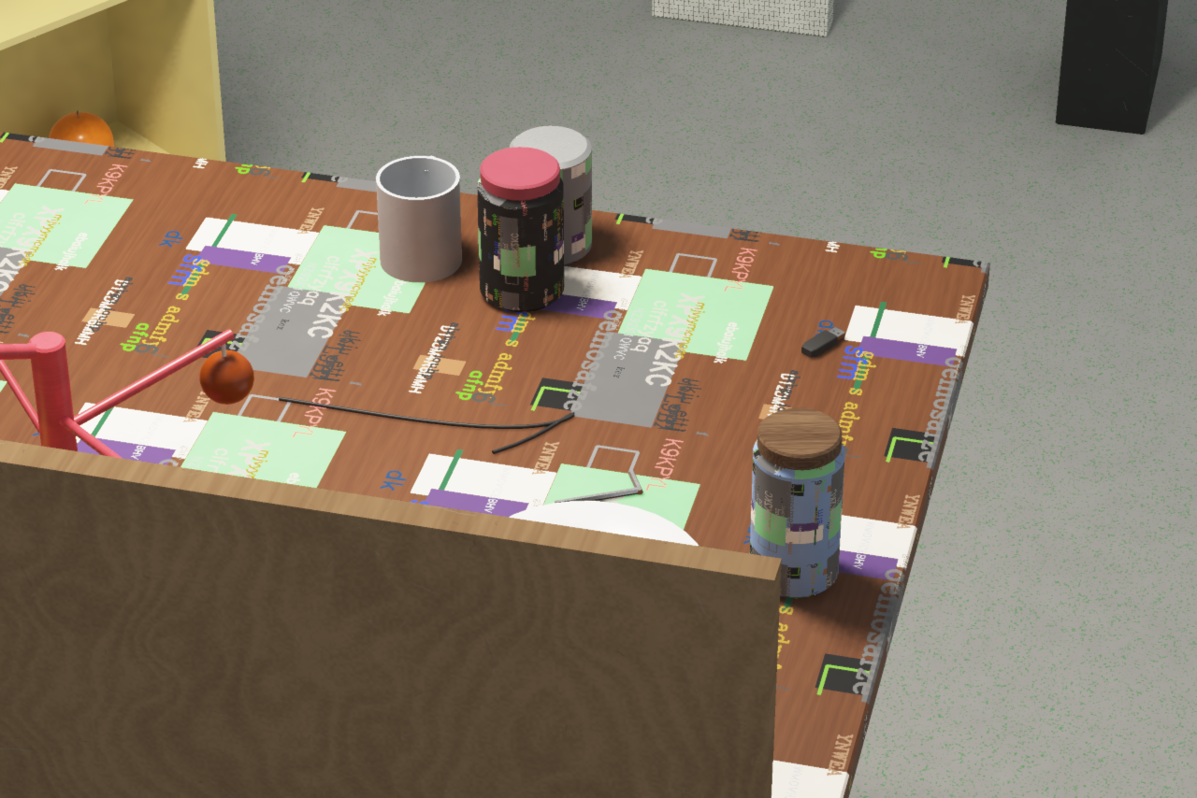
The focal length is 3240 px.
How much more distant than the USB stick at pixel column 822, row 342 is the spot at column 1141, row 380? I need it in centimetres. -> 147
Any idea how far the ball at pixel column 226, row 377 is from the USB stick at pixel column 822, row 342? I need it in centimetres. -> 57
Say the depth of the mug at pixel column 419, row 219. I need it in centimetres. -> 288
